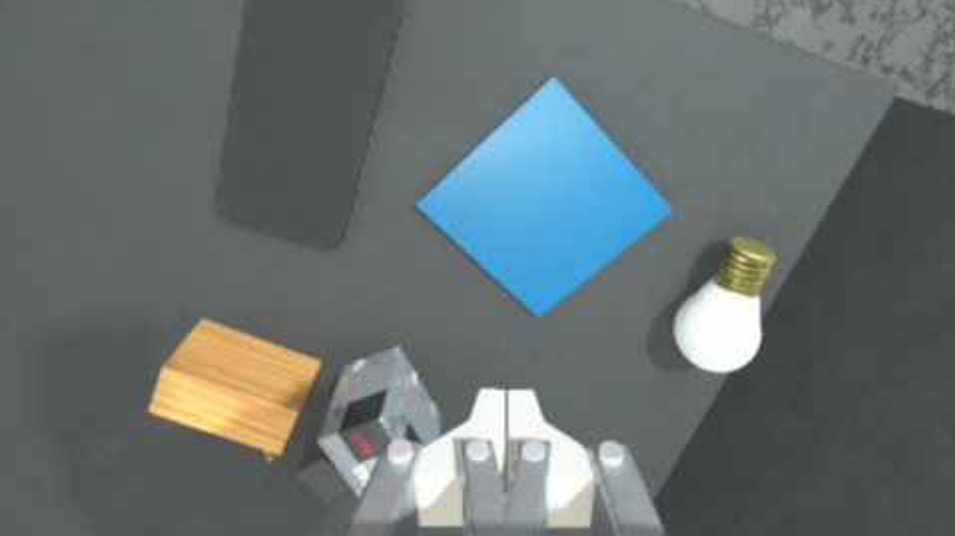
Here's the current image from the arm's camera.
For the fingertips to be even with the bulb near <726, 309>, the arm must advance 16.2 cm.
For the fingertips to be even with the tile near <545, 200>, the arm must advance 19.2 cm.
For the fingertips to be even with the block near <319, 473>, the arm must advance 15.8 cm.
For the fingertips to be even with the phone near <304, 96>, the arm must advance 18.9 cm.
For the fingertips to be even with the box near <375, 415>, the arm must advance 13.2 cm.
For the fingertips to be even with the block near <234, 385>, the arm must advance 14.8 cm.
